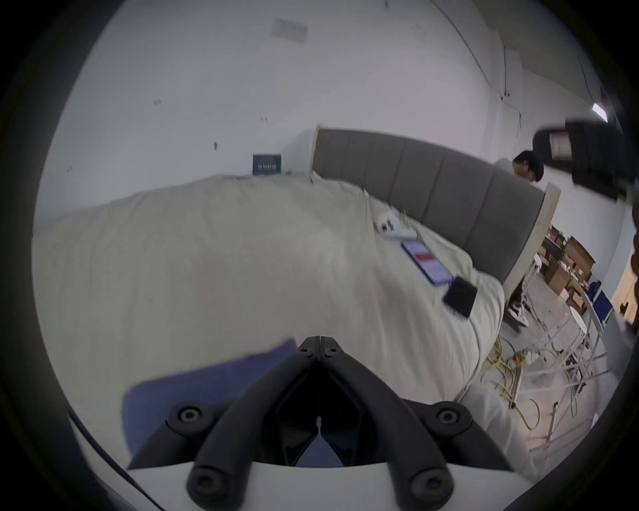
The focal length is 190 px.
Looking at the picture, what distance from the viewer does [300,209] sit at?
1.858 feet

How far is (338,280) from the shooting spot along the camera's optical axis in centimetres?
34.2

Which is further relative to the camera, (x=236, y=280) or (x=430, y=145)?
(x=430, y=145)

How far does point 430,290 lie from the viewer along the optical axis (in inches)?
14.14

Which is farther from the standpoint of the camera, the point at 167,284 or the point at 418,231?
the point at 418,231

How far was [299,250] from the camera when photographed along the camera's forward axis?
1.296 ft

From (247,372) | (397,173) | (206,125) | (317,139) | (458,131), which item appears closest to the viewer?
(247,372)

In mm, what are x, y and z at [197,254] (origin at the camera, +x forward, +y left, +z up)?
(329, 246, 4)

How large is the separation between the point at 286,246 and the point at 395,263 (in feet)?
0.826

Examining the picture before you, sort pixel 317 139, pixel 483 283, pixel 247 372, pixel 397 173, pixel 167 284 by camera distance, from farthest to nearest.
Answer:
1. pixel 317 139
2. pixel 397 173
3. pixel 483 283
4. pixel 167 284
5. pixel 247 372

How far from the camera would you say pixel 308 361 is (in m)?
0.082

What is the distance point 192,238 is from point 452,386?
579 millimetres

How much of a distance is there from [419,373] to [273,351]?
0.681 feet

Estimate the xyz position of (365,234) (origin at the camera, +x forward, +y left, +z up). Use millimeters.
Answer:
(486, -120, 58)

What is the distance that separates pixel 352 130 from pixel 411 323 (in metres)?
0.857

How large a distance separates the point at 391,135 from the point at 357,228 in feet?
1.418

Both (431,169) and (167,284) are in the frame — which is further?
(431,169)

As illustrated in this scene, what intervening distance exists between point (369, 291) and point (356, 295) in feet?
0.093

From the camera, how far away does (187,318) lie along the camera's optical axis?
220mm

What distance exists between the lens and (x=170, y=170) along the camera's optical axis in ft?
2.396

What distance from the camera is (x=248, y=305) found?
26.5 cm

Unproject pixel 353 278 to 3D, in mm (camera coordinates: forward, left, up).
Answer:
(355, -64, -42)

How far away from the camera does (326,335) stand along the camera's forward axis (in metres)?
0.250
